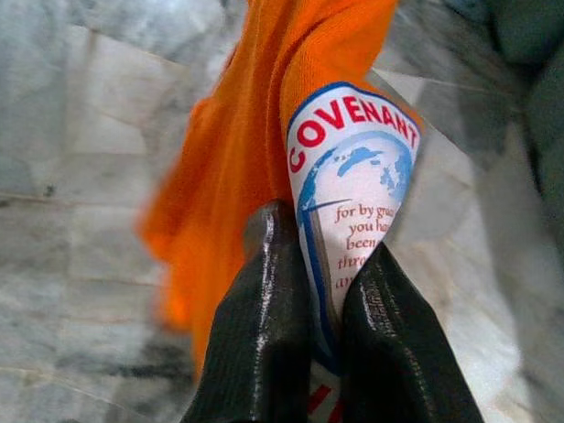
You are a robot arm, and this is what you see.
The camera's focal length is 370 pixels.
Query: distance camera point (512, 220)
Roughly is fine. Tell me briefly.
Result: About 82 cm.
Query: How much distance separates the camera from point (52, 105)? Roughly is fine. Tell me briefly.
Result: 84 cm from the camera.
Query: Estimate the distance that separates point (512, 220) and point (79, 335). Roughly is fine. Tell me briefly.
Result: Roughly 90 cm.
